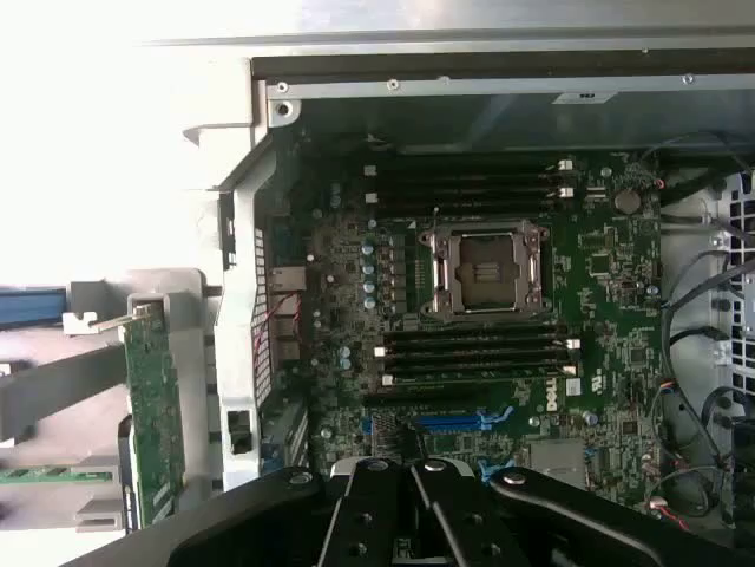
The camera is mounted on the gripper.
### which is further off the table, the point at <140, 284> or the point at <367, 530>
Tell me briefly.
The one that's higher is the point at <367, 530>.

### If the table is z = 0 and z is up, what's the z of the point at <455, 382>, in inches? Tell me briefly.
Relative to the table, the height of the point at <455, 382> is 0.7 inches.

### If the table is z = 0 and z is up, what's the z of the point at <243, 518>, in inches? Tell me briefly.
The point at <243, 518> is 11.4 inches above the table.

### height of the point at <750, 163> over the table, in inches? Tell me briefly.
Measured up from the table, the point at <750, 163> is at 0.9 inches.

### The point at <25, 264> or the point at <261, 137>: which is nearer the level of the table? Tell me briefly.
Of the point at <25, 264> and the point at <261, 137>, the point at <25, 264> is lower.

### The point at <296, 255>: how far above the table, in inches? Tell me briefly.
Measured up from the table, the point at <296, 255> is at 1.1 inches.

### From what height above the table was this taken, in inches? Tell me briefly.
The camera is 14.8 inches above the table.

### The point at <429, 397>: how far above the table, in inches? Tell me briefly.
Relative to the table, the height of the point at <429, 397> is 0.6 inches.

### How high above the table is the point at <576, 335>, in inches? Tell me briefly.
Measured up from the table, the point at <576, 335> is at 1.1 inches.

